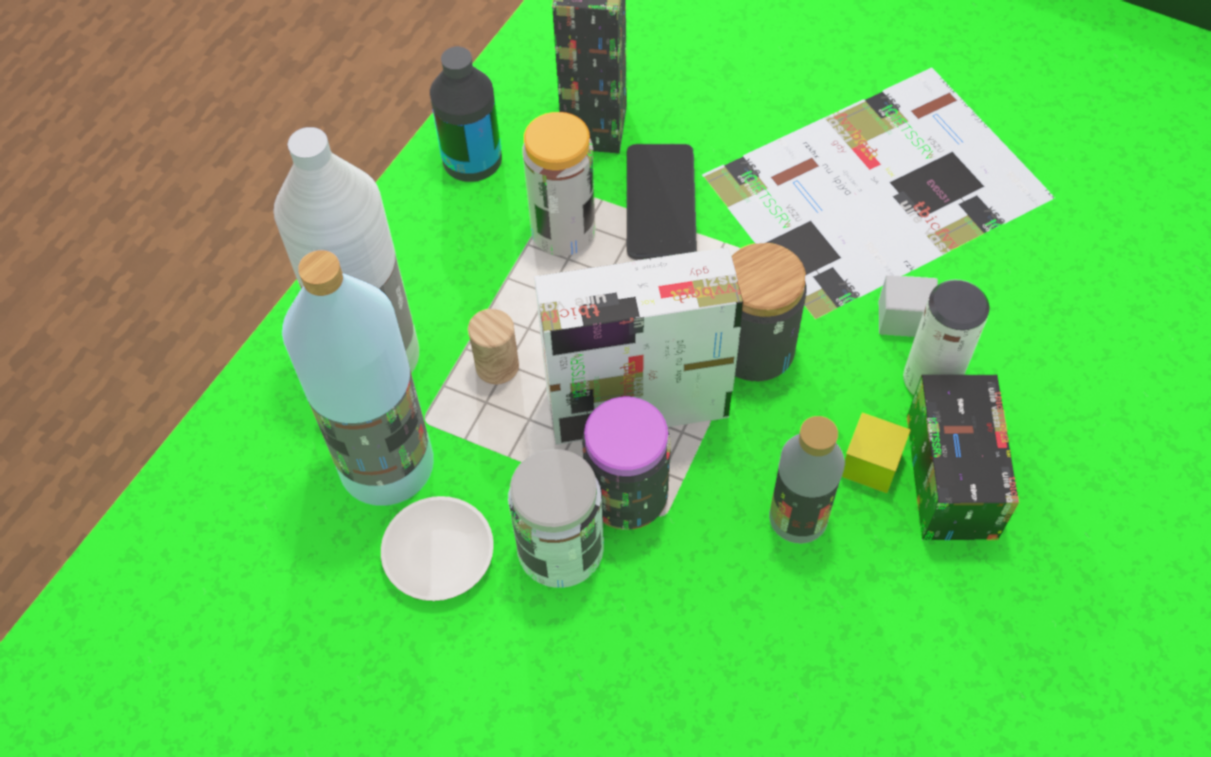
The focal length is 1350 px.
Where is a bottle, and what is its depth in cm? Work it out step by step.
Pixel: (465, 118)
Edges: (434, 119), (496, 109)
Apparent span = sqrt((496 - 434)^2 + (119 - 109)^2) = 63 px
True span: about 6.2 cm
Distance = focal length * true span / apparent span = 1350 * 6.2 / 63 = 132.9 cm
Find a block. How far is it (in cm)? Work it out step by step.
Pixel: (903, 304)
Edges: (905, 335), (909, 276)
Apparent span = sqrt((909 - 905)^2 + (335 - 276)^2) = 59 px
True span: about 5.7 cm
Distance = focal length * true span / apparent span = 1350 * 5.7 / 59 = 130.4 cm
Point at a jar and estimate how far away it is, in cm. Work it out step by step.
Pixel: (559, 183)
Edges: (526, 185), (594, 182)
Apparent span = sqrt((594 - 526)^2 + (185 - 182)^2) = 68 px
True span: about 6.4 cm
Distance = focal length * true span / apparent span = 1350 * 6.4 / 68 = 127.1 cm
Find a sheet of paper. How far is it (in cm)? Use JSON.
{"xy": [878, 188], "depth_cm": 140.5}
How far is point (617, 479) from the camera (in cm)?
112.4
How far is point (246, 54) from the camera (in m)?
2.380
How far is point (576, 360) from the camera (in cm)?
113.4
